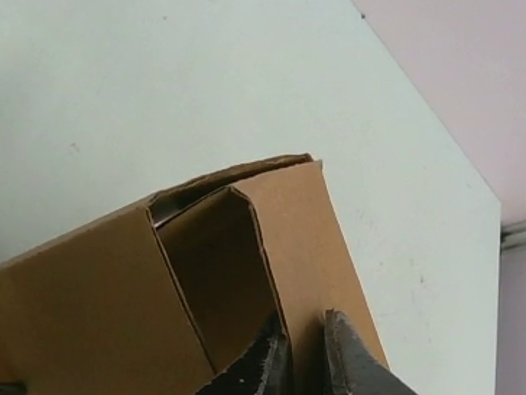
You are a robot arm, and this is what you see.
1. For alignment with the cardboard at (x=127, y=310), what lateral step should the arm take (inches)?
left by 1.9
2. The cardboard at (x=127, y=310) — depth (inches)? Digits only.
6.1
